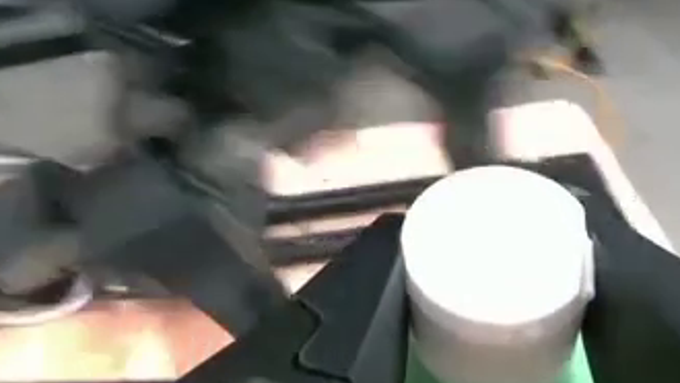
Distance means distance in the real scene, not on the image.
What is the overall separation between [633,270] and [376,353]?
33 millimetres

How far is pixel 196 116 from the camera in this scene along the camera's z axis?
6.79 inches

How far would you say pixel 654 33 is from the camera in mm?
2430

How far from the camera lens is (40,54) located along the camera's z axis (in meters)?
0.866

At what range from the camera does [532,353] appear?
0.284 feet

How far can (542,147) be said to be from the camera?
67.4 centimetres

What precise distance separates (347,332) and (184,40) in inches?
4.28

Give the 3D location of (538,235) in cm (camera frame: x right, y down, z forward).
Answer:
(2.8, 0.6, 9.1)

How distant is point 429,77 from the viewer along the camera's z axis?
0.533ft

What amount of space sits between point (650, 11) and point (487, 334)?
290.3 cm

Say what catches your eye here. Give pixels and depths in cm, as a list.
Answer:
- white cap (497, 266): 8.8 cm

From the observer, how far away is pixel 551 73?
90.43 inches

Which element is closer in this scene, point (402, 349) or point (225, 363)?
point (225, 363)

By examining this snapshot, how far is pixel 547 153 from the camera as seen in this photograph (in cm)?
65.8

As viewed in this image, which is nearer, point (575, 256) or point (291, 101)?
point (575, 256)

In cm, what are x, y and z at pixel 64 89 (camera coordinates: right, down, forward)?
(-36.6, -14.1, 95.1)

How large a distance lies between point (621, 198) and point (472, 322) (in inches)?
22.25

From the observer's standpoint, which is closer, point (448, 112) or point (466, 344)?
point (466, 344)
